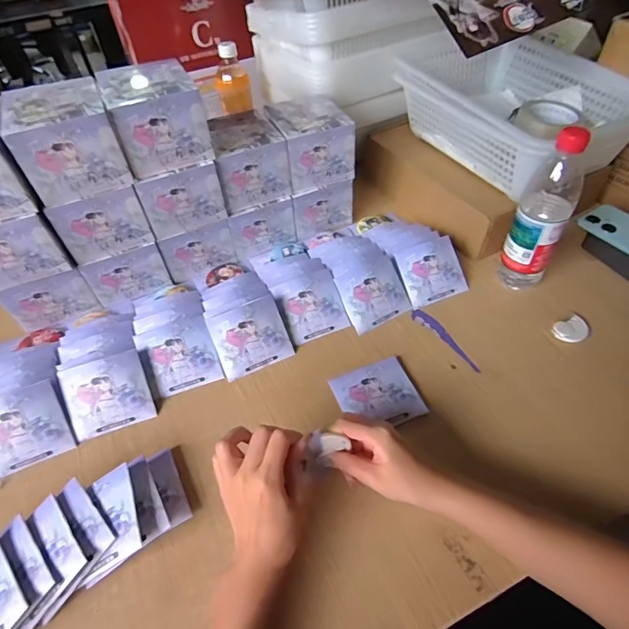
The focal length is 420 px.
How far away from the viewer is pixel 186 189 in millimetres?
563

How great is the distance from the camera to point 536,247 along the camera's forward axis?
560 millimetres

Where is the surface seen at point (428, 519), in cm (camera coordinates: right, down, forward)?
(11.4, 20.5, 42.3)

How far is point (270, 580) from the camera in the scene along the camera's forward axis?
353 mm

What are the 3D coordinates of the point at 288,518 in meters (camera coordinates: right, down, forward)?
(-0.022, 0.174, 0.360)

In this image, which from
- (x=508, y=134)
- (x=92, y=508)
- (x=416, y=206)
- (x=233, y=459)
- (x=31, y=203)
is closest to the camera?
(x=233, y=459)

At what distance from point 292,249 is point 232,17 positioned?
0.480 metres

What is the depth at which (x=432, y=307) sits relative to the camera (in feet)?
2.010

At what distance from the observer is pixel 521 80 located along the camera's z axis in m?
0.750

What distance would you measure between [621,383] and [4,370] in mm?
756

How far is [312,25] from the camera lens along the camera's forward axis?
0.639 m

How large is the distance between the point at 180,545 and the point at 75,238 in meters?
0.388

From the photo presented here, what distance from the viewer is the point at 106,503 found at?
0.420 meters

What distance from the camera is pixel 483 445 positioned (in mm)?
475

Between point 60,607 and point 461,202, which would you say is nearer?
point 60,607

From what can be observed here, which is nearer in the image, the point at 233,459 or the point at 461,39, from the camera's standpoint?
the point at 233,459

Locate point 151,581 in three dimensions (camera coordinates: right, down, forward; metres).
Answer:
(-0.154, 0.253, 0.401)

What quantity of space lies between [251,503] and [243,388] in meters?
0.192

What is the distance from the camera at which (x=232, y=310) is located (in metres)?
0.539

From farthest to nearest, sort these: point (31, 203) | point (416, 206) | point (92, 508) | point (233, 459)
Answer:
point (416, 206)
point (31, 203)
point (92, 508)
point (233, 459)

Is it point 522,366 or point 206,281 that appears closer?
point 522,366

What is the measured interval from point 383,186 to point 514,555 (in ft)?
2.043

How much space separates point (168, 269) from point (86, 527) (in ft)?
1.164
